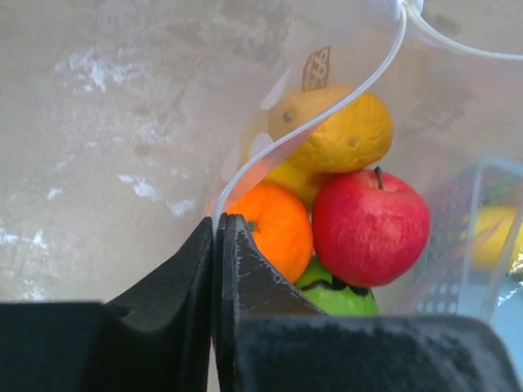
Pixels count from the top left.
The camera sees the yellow fruit seen at (349, 141) at a depth of 26.3 cm.
The true width of the red apple seen at (370, 214) is 7.1 cm.
Measured from the camera, the red apple seen at (370, 214) is 26.2 cm away.
Between the yellow fruit seen at (349, 141) and the red apple seen at (370, 214), the distance is 4.5 cm.
